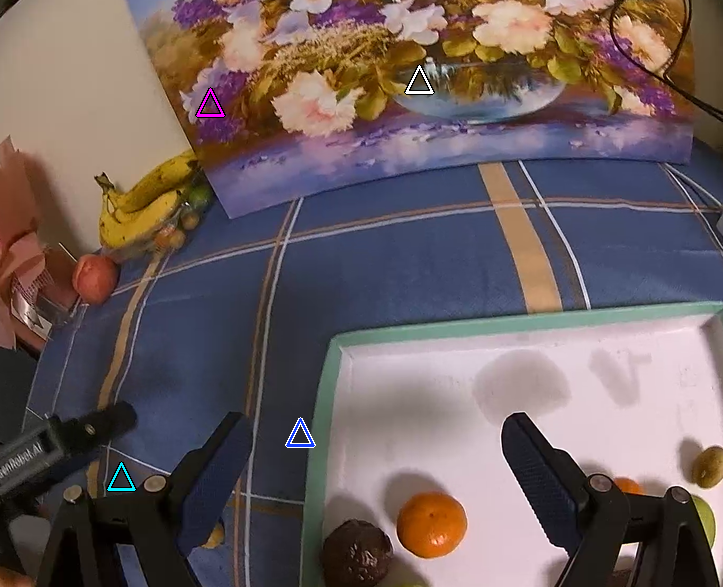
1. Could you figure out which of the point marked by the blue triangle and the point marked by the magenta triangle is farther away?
The point marked by the magenta triangle
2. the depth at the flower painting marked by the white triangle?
248 mm
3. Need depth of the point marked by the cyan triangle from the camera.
215 mm
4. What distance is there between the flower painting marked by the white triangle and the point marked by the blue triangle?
307 mm
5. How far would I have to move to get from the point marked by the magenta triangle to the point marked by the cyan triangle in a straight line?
387 mm
